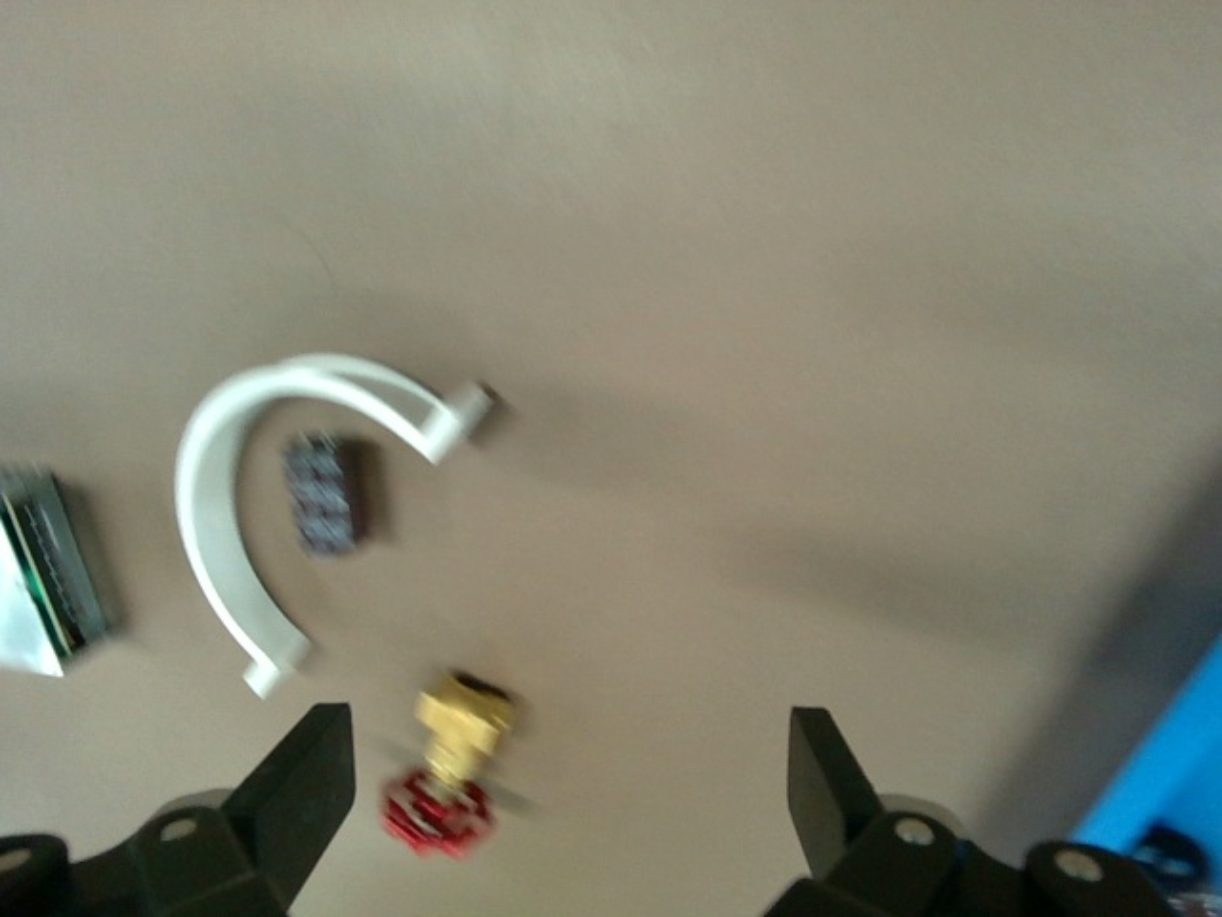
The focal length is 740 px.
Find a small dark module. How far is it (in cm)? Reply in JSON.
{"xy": [319, 491], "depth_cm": 30.2}
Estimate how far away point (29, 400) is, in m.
0.369
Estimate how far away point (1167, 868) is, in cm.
25.4
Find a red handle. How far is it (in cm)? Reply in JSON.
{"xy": [440, 816], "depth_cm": 33.9}
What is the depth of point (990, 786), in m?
0.285
